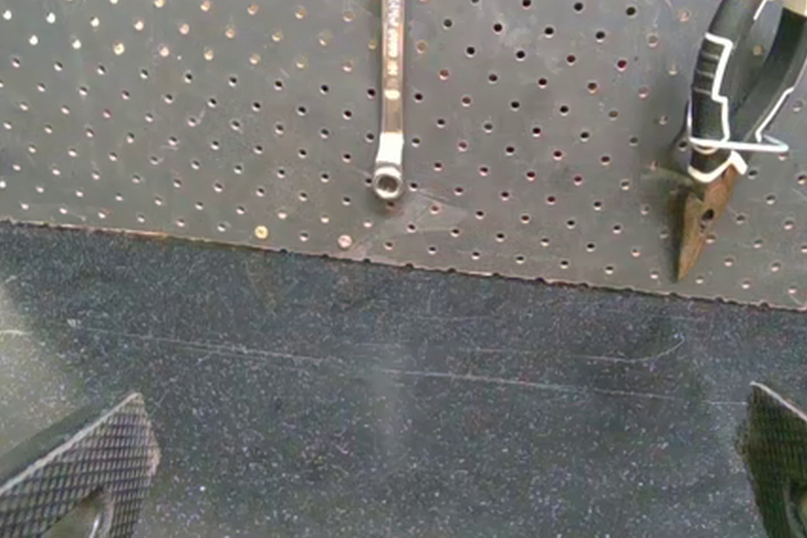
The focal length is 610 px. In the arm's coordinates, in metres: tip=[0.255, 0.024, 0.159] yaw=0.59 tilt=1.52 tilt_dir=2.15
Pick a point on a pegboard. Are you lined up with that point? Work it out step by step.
Pegboard: pixel (127, 48)
Where the gripper would land if lowered straight down: below the image
Offset right in the image ≈ -0.187 m
Offset up in the image ≈ 0.262 m
Image right, in the arm's axes = (cos(yaw), sin(yaw)) = (cos(0.59), sin(0.59)) = (0.831, 0.556)
Image up, in the arm's axes = (-sin(yaw), cos(yaw)) = (-0.556, 0.831)
Move = offset right × image right + offset up × image up = -0.187 × (0.831, 0.556) + 0.262 × (-0.556, 0.831) = (-0.301, 0.114) m
New position = tip + move = (0.255, 0.024) + (-0.301, 0.114) = (-0.046, 0.138) m
Length of the move = √((-0.301)² + 0.114²) = 0.322 m
Lined up (within 0.02 m)? 0.322 ≥ 0.02, so no
